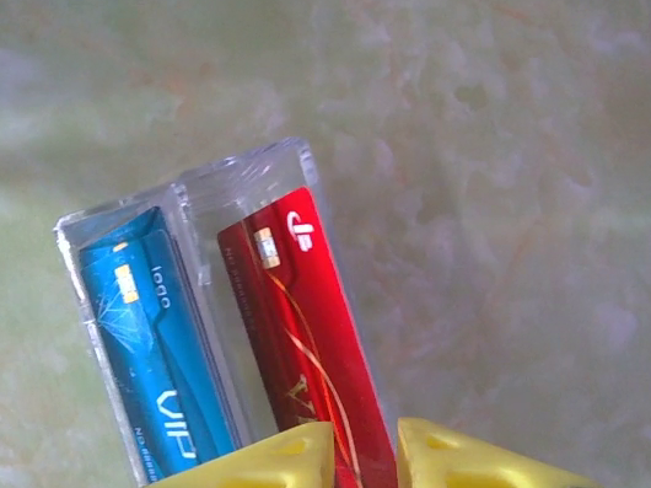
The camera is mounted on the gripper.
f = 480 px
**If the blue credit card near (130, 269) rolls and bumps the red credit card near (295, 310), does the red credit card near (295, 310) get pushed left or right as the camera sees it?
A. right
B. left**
A

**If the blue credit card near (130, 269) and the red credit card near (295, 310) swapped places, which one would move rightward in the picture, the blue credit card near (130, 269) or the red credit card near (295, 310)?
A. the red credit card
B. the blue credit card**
B

